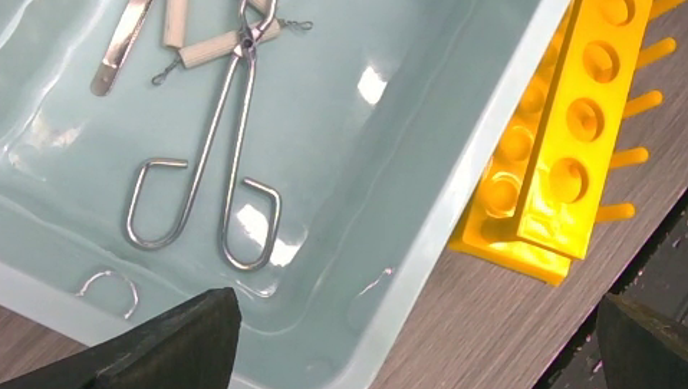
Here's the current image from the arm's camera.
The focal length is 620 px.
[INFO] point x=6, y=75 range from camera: 31.1 centimeters
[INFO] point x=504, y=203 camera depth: 31.2 centimeters
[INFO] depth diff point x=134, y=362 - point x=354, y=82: -26.5 centimeters
